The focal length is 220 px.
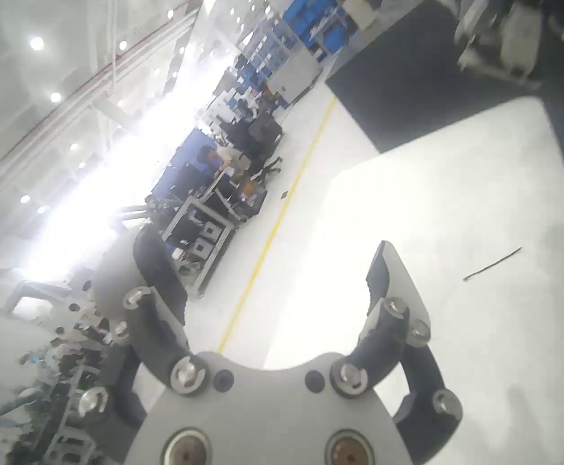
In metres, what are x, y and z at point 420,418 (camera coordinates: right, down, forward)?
(0.042, 0.057, 0.062)

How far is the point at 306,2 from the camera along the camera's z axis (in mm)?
4280

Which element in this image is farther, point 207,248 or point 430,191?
point 207,248

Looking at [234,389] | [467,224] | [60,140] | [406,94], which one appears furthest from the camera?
[60,140]

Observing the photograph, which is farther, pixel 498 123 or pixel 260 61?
pixel 260 61

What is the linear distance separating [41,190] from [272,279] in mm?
6017

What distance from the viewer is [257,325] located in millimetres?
1779

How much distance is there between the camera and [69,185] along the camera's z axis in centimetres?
463.4

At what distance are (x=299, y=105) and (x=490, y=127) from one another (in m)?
5.30

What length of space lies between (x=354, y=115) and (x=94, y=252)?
209.80 inches

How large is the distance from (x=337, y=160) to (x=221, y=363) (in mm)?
2519

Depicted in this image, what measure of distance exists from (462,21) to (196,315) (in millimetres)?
3293

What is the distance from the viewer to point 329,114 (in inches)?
130.68

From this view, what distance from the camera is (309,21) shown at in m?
4.53

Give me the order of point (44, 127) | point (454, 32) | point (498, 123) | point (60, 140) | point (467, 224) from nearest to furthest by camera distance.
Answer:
1. point (467, 224)
2. point (498, 123)
3. point (454, 32)
4. point (44, 127)
5. point (60, 140)

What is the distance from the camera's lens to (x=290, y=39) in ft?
15.11

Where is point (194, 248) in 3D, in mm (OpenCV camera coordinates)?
(-1287, 242, 3119)

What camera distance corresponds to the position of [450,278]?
0.38 m

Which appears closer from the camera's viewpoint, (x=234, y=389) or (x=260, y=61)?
(x=234, y=389)

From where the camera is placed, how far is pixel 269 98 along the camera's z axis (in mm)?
5616

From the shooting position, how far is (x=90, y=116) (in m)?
4.51

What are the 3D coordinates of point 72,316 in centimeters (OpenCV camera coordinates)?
(-431.6, 173.9, 399.4)

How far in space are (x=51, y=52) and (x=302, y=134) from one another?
4752 mm
